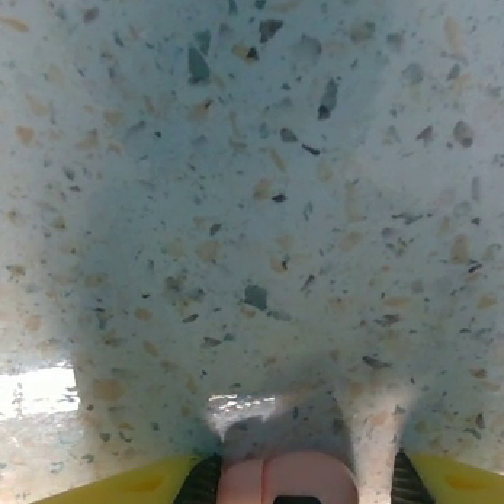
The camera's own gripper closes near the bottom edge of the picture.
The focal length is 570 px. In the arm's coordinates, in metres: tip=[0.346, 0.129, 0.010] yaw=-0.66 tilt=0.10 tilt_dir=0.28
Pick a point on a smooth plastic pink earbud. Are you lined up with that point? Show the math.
Smooth plastic pink earbud: at (292, 503)
Going straight down, the gripper lands at: (301, 481)
Gap right in the picture ≈ -0.002 m
Gap up in the picture ≈ 0.002 m
Picture right, in the arm's axes = (cos(yaw), sin(yaw)) = (cos(-0.66), sin(-0.66)) = (0.790, -0.613)
Picture up, in the arm's axes = (-sin(yaw), cos(yaw)) = (0.613, 0.790)
Move = gap right · picture right + gap up · picture up = -0.002 · (0.790, -0.613) + 0.002 · (0.613, 0.790) = (0.000, 0.003) m
New position = tip + move = (0.346, 0.129) + (0.000, 0.003) = (0.346, 0.132) m
Length of the move = √(0.000² + 0.003²) = 0.003 m
Lined up (within 0.02 m)? 0.003 < 0.02, so yes
